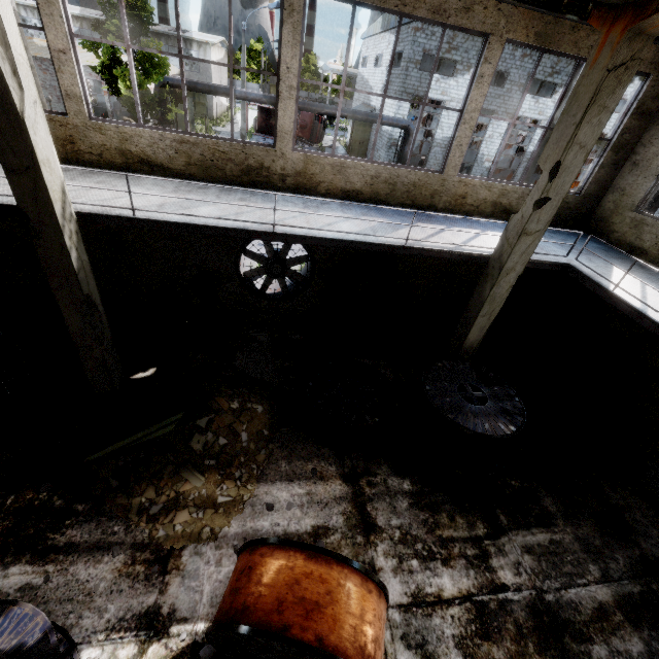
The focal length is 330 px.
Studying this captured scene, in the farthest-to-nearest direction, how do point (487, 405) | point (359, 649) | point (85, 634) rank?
1. point (487, 405)
2. point (85, 634)
3. point (359, 649)

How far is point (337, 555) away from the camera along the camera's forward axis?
3811 mm

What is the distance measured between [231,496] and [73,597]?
2.42m

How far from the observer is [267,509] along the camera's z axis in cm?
604

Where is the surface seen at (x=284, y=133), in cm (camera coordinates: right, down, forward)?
(-98, -429, 720)

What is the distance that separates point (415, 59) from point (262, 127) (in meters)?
22.3

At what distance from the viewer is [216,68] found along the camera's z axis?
43.2 meters

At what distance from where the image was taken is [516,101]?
27.3 meters

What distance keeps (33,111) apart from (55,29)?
10.1 feet

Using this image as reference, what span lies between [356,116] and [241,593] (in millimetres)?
26114

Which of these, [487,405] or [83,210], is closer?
[83,210]

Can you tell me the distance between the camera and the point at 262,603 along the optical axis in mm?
3465

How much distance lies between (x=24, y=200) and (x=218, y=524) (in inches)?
230

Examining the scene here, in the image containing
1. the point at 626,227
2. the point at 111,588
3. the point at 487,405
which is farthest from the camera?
the point at 626,227

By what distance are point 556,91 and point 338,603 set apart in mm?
37619

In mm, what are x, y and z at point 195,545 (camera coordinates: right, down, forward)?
(-2216, 3557, 5434)

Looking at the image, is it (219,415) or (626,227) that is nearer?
(219,415)

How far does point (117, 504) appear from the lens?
5.72 m

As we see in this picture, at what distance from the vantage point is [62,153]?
22.8ft

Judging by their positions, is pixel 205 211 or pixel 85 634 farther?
pixel 205 211

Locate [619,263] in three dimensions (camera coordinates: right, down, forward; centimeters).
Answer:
(683, -156, 776)

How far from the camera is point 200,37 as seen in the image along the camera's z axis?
127 ft

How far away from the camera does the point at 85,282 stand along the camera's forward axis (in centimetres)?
572
